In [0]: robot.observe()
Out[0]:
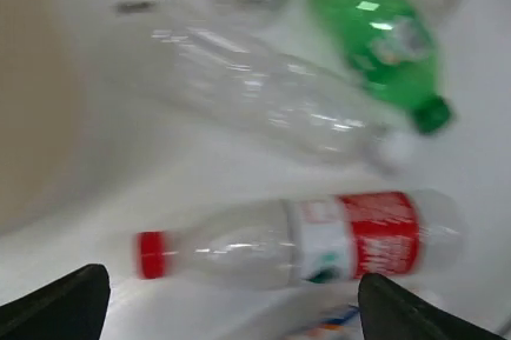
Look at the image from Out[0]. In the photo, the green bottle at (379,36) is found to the right of the gripper.
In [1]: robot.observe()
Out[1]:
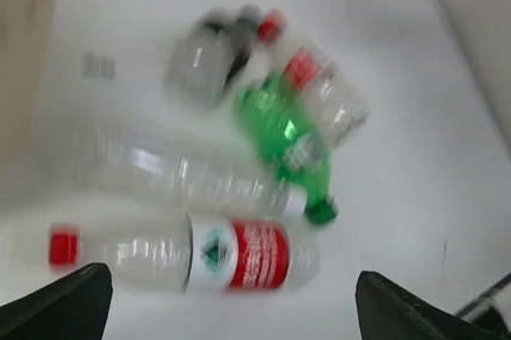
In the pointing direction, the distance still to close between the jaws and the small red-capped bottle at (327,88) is 333 millimetres.
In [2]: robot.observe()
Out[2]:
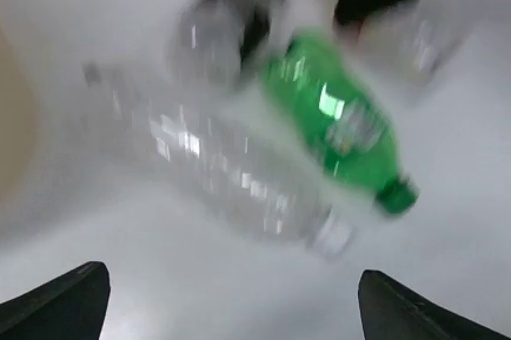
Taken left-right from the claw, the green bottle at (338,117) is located 69 millimetres to the right.
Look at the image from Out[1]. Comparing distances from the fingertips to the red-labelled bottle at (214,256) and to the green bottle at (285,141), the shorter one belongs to the red-labelled bottle.
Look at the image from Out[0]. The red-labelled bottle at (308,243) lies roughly 158 millimetres from the fingertips.
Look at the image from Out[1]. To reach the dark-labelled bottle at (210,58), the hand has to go left.
